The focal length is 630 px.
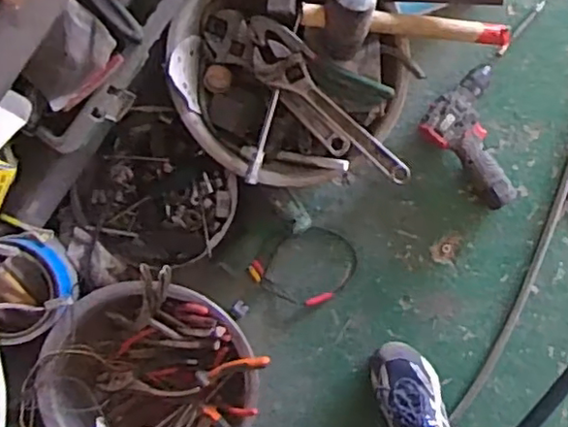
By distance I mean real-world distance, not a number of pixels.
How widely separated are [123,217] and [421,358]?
0.553 m

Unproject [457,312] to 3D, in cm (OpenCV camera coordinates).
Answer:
(30.5, 17.4, 107.7)

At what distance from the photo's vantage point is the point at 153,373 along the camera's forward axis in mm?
1078

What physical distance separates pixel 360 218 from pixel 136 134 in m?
0.401

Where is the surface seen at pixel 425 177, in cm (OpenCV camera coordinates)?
(24.0, -6.2, 105.2)

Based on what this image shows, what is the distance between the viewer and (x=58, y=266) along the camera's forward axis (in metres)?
0.989

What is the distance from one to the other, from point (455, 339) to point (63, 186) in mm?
691

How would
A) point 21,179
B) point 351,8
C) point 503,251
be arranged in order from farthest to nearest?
point 503,251
point 21,179
point 351,8

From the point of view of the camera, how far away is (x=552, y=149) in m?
1.027

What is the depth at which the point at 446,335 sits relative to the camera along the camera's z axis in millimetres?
1079

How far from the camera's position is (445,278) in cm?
107.4

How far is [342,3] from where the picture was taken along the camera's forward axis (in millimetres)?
822

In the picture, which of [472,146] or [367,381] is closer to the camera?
[472,146]

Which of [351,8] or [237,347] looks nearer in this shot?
[351,8]

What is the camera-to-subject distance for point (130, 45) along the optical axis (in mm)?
871

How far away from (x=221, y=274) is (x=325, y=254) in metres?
0.177

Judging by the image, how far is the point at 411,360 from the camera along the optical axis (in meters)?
1.051

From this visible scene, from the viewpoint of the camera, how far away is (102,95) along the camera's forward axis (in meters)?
0.892

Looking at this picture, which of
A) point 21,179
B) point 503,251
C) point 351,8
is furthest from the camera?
point 503,251

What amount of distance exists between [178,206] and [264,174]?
0.198 meters

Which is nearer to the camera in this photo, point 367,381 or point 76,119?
point 76,119

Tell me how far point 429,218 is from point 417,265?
0.084 metres

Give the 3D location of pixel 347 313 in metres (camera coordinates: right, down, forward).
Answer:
(0.112, 0.175, 1.092)
